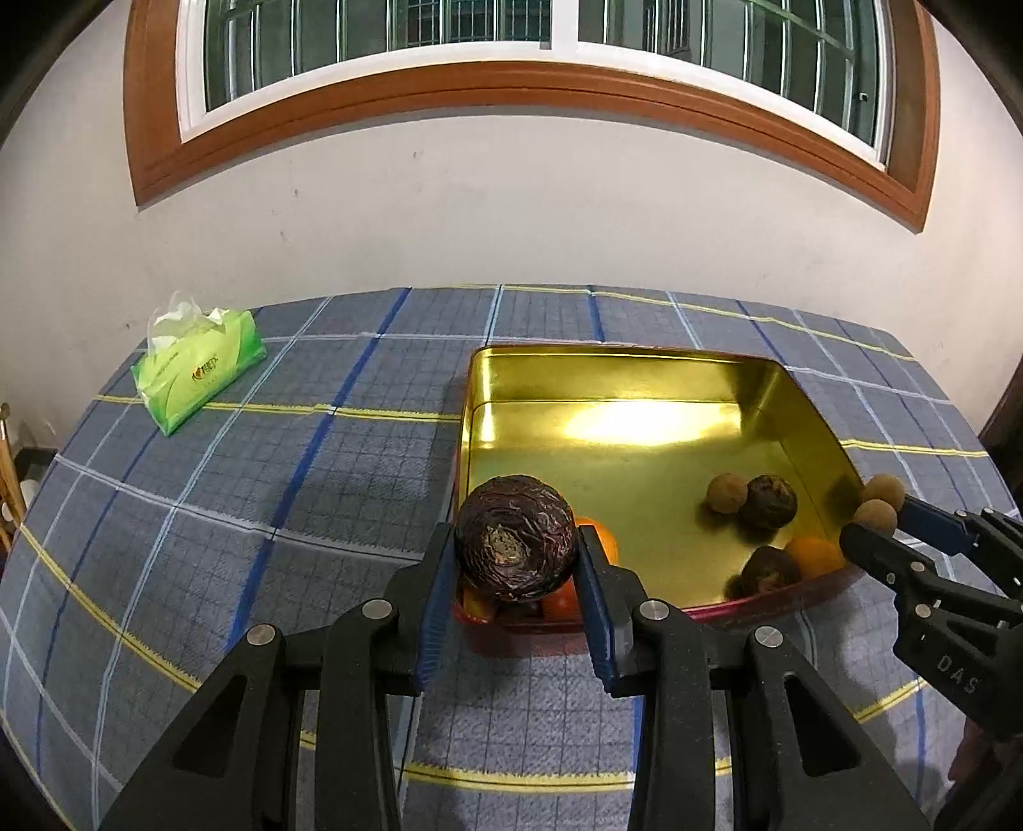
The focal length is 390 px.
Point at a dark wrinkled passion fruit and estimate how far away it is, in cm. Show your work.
Position in the image: (513, 526)
Edge pixels: (513, 475), (516, 601)
Size in the image = sqrt((516 - 513)**2 + (601 - 475)**2) = 126 px
Physical size ~ 3.7 cm
Depth = focal length * physical size / size in the image = 390 * 3.7 / 126 = 11.5 cm
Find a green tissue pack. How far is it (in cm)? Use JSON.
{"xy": [197, 353], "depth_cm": 26.4}
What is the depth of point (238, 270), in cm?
51.6
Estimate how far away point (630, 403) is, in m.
0.287
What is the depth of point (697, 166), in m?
0.427
